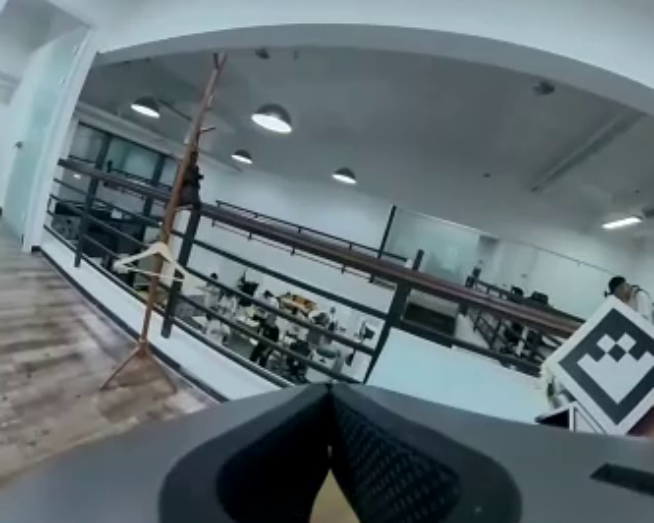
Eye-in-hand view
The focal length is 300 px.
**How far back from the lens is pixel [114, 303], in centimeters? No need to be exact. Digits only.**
190

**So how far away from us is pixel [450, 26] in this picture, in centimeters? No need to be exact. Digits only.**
115

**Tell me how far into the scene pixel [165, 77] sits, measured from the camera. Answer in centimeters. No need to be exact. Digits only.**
468

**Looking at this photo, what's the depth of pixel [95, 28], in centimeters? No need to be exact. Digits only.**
197

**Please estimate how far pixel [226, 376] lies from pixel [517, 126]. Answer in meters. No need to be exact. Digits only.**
4.99

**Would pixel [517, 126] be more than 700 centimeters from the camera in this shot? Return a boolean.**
false

